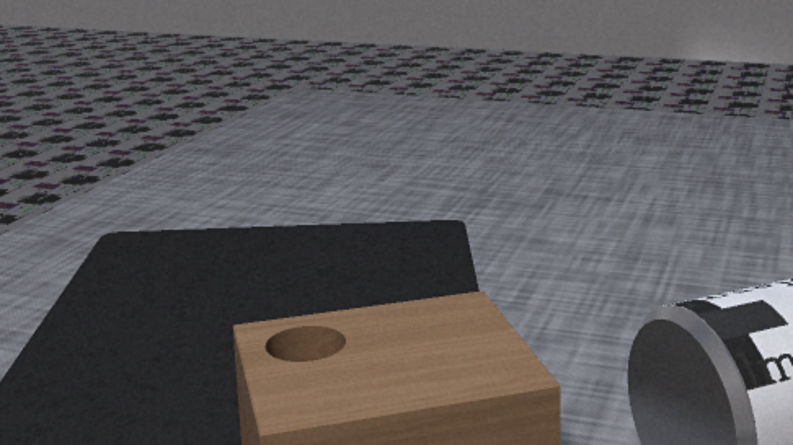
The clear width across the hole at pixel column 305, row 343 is 2.6 cm.
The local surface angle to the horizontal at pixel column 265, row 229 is 2°.
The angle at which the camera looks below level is 20°.
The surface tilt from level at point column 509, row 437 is 90°.
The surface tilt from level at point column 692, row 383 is 90°.
